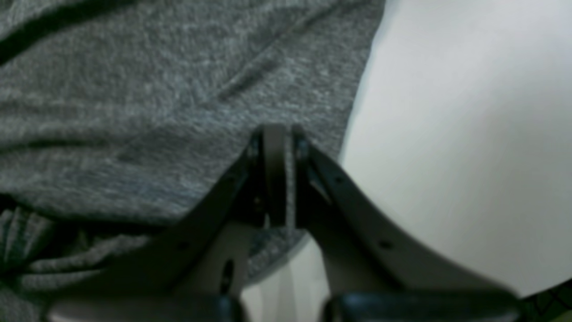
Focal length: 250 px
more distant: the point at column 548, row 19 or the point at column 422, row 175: The point at column 548, row 19
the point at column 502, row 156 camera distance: 16 centimeters
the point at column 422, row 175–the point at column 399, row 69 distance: 7 centimeters
